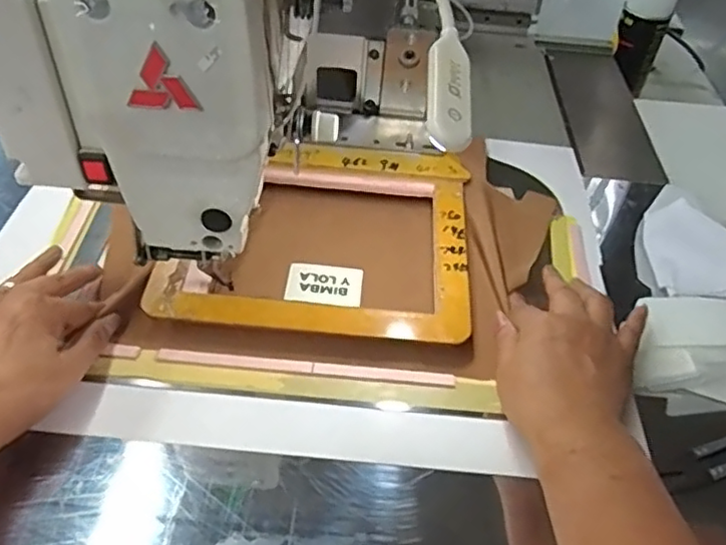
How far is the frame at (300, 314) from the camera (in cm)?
51.8
